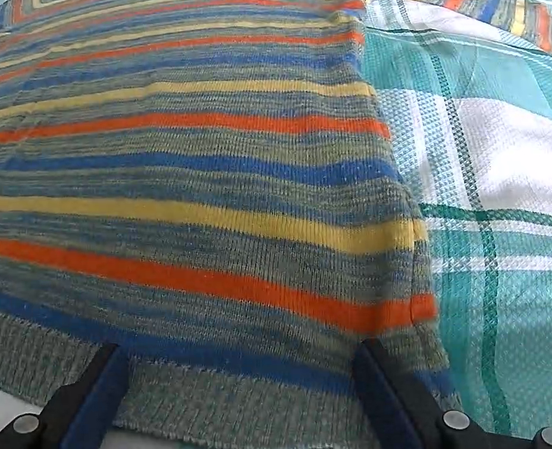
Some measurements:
From where the picture was taken, pixel [172, 269] is about 12.3 cm away.
Pixel [122, 248] lies at roughly 12.8 cm from the camera.
The camera sees pixel [400, 342] at a depth of 10.3 cm.
Pixel [12, 170] lies at roughly 15.8 cm from the camera.
The picture puts pixel [424, 443] at a depth of 6.4 cm.
The picture puts pixel [168, 154] at a depth of 15.3 cm.
The picture puts pixel [533, 233] at a depth of 12.2 cm.
